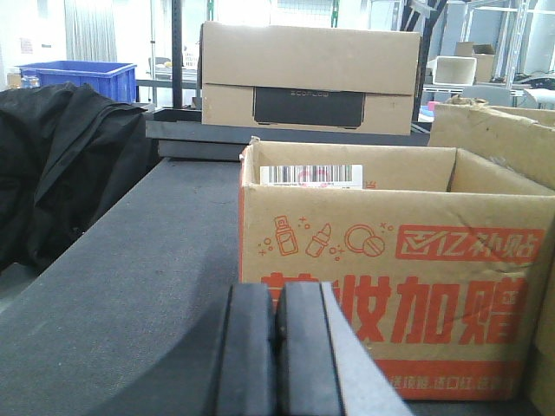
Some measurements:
Where in the image can you see a printed box? Don't guess: give n/a if it isn't shown. x=390, y=261
